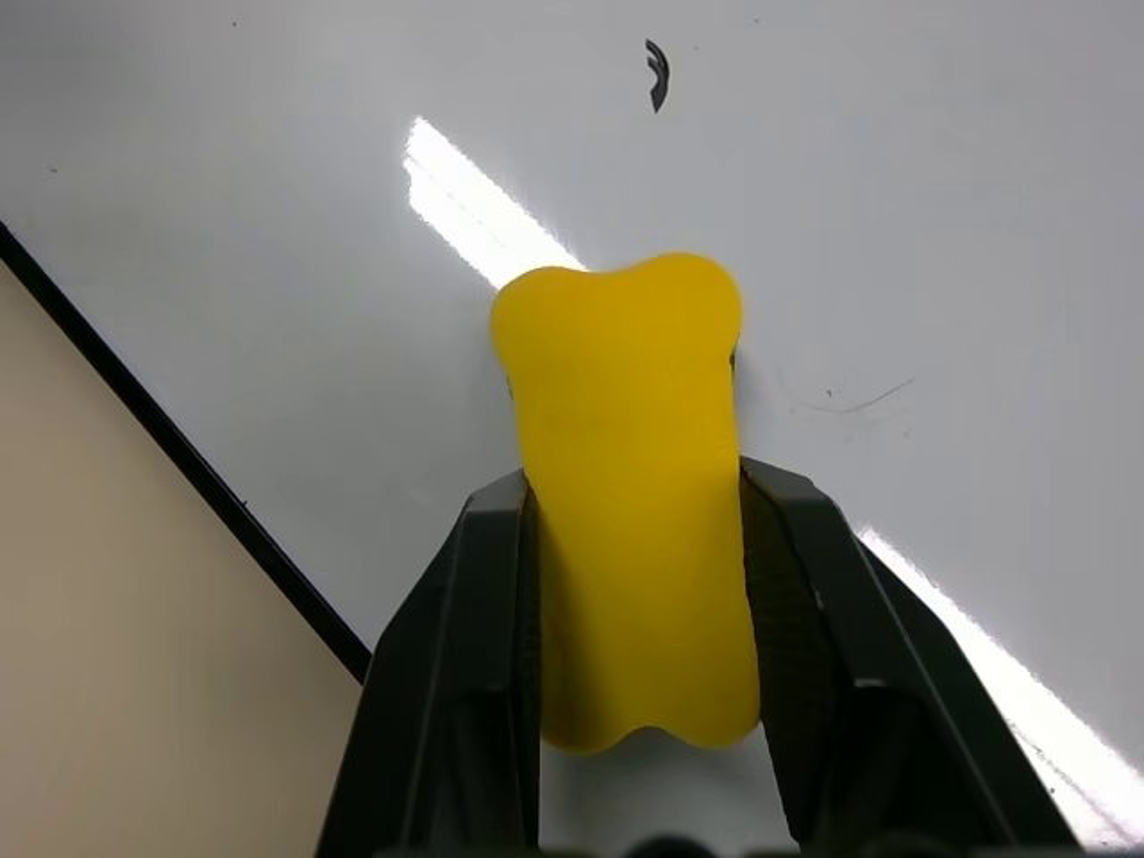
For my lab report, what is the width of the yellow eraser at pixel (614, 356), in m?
Something like 0.025 m.
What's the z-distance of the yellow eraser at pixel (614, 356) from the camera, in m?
I'd say 0.094 m.
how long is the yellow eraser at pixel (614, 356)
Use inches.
Maybe 2.3 in.
